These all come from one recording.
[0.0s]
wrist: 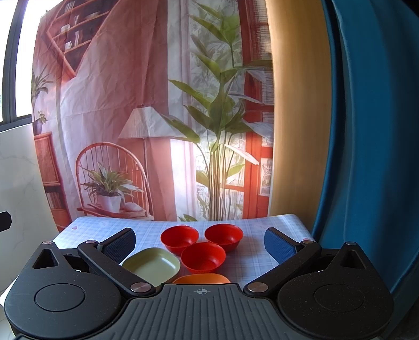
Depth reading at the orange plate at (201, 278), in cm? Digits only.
43.1

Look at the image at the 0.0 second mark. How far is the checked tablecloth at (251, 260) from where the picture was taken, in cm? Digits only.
52.0

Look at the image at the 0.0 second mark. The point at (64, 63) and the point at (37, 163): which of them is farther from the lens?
point at (37, 163)

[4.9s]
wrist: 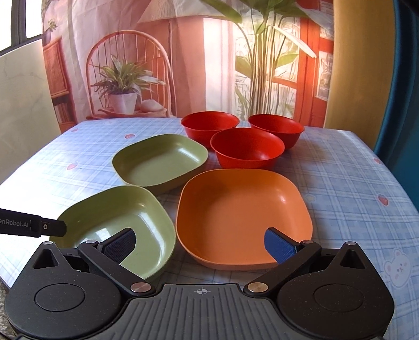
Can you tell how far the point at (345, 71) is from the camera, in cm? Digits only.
49.2

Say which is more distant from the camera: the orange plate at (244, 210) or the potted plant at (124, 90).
potted plant

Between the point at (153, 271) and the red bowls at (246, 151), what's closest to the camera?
point at (153, 271)

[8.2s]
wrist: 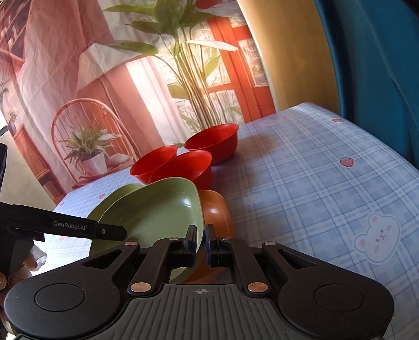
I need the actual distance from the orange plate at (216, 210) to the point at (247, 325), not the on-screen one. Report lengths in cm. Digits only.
17.2

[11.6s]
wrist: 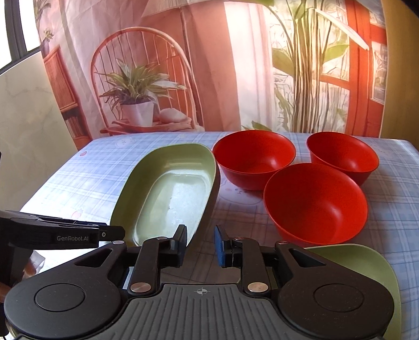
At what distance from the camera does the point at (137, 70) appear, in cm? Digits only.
51.4

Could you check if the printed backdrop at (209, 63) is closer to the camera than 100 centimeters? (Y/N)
Y

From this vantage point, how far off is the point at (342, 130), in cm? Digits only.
41.3

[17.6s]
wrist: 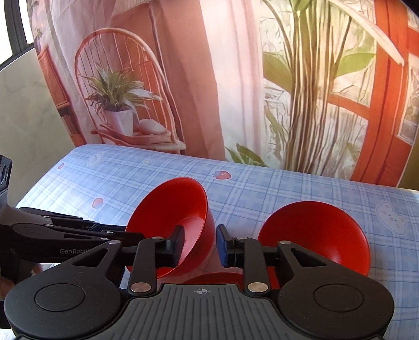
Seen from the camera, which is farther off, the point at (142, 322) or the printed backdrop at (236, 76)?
printed backdrop at (236, 76)

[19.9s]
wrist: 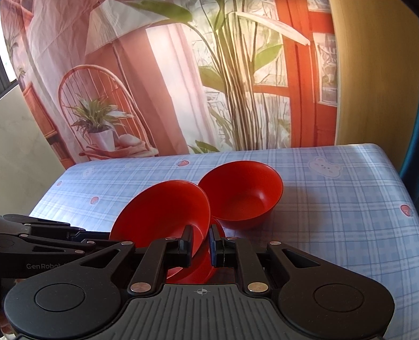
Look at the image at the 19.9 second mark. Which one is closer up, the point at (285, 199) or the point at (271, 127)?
point at (285, 199)

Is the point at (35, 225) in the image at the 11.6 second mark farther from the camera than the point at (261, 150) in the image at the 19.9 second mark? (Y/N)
N

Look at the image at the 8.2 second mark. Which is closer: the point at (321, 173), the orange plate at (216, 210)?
orange plate at (216, 210)

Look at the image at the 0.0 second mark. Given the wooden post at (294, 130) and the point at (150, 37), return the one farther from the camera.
wooden post at (294, 130)

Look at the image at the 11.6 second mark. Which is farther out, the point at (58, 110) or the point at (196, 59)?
point at (58, 110)

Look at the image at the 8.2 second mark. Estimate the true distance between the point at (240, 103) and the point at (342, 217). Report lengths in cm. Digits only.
46.5

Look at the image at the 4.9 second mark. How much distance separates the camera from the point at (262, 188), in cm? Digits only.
26.7

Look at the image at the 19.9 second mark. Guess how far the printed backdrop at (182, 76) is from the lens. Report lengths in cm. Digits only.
42.3

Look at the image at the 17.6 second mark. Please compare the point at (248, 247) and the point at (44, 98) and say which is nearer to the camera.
point at (248, 247)

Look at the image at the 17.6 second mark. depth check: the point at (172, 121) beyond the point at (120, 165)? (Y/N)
Y

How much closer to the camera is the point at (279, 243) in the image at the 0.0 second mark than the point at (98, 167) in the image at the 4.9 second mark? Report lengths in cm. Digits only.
24.2

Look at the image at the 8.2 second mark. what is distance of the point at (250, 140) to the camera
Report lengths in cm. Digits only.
43.8

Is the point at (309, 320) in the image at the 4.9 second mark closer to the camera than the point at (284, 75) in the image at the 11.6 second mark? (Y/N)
Y

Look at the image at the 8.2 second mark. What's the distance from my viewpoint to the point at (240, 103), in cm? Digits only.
57.3

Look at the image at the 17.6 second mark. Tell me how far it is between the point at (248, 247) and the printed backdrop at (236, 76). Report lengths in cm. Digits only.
32.1

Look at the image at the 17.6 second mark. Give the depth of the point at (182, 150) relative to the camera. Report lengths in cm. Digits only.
52.1

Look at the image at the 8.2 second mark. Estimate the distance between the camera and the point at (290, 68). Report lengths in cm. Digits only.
57.5

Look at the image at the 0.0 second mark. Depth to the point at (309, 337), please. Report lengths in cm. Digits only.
3.1

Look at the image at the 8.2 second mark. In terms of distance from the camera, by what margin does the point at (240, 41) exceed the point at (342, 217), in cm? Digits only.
29.3

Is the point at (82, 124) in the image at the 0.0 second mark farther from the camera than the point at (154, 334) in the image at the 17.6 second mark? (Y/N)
Y

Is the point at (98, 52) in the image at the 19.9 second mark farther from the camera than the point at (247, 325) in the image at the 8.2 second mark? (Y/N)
Y

